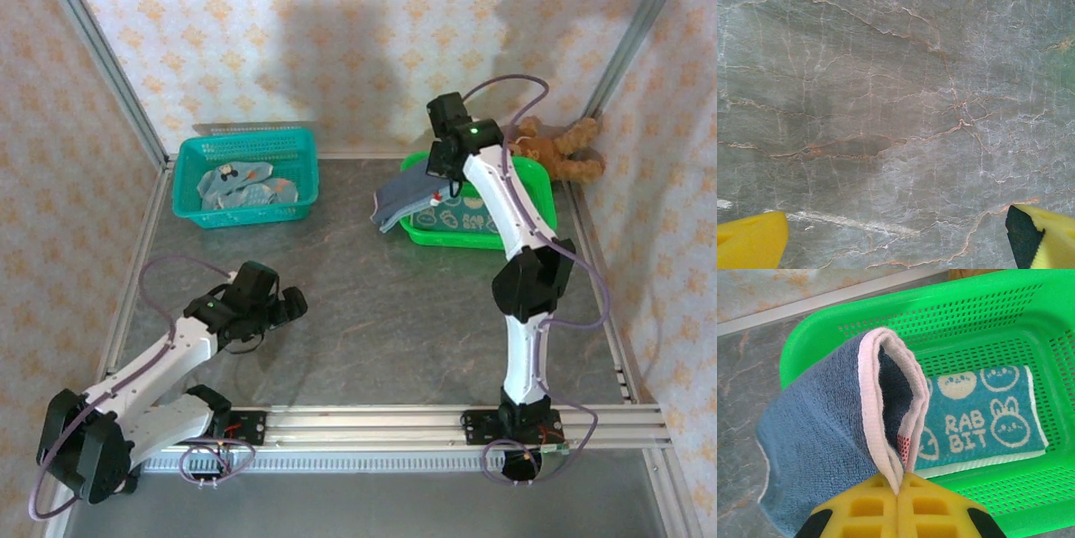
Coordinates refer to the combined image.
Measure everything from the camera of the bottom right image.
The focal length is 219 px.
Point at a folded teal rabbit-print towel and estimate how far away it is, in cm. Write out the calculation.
Pixel: (980, 417)
Edge pixels: (965, 373), (983, 466)
Size in the image = sqrt((983 - 965)^2 + (466 - 373)^2) = 95 px
True size: about 12.6 cm
Distance = focal length * true size / size in the image = 219 * 12.6 / 95 = 29.0 cm
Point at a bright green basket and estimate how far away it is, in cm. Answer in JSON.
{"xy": [806, 336], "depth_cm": 23.7}
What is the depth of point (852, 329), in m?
0.256
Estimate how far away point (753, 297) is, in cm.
33.4
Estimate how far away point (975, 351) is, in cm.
32.0
